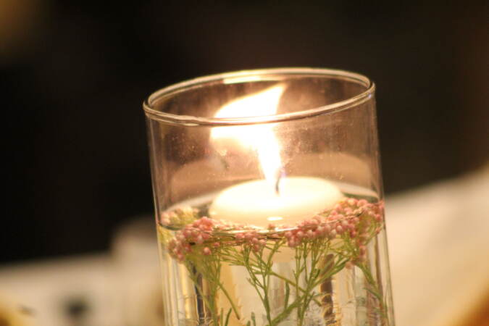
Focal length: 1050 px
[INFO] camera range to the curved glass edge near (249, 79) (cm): 42
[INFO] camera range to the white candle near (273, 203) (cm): 37
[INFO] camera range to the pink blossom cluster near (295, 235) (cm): 36
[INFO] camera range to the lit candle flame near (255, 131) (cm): 36
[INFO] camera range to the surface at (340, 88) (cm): 40
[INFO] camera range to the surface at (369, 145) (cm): 38
